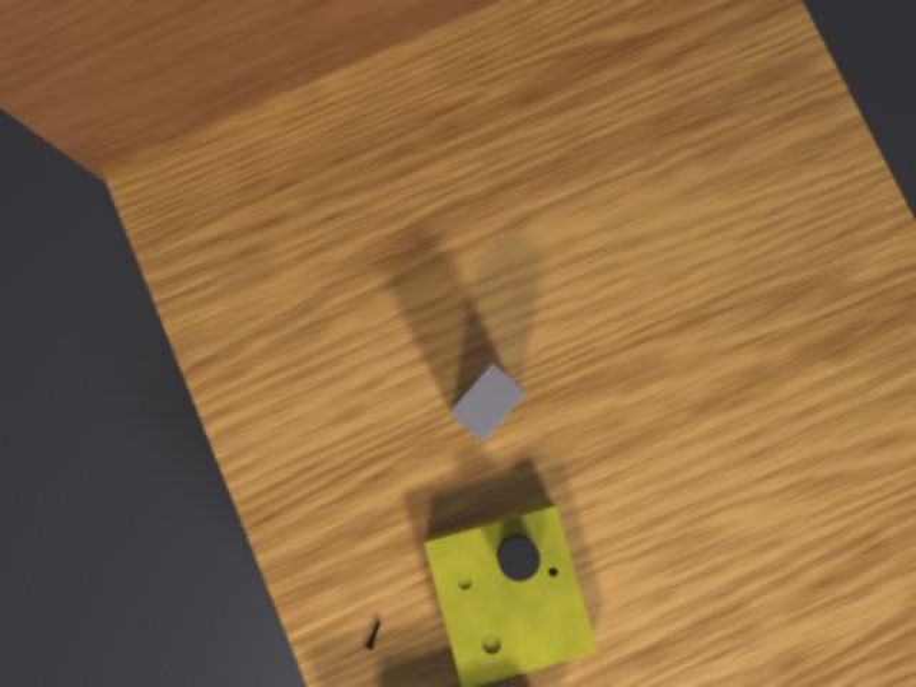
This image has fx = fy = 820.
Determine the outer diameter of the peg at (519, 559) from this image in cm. 3.8 cm
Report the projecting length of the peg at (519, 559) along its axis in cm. 3.0 cm
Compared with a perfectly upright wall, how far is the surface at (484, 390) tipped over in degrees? 90°
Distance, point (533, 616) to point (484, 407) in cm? 20.9 cm
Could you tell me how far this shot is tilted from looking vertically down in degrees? 7°
